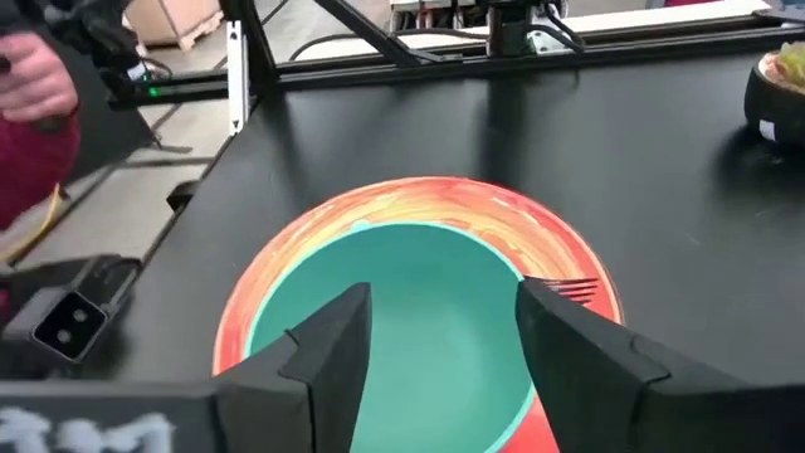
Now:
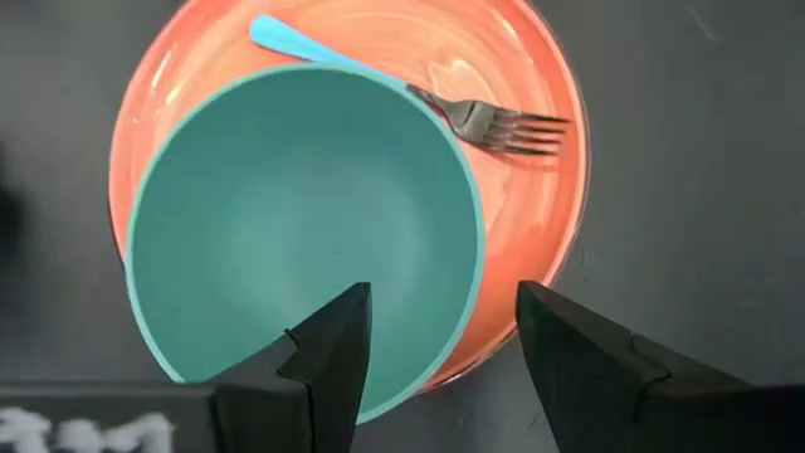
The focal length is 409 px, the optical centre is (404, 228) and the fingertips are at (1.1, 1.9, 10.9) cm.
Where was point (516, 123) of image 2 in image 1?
[561, 289]
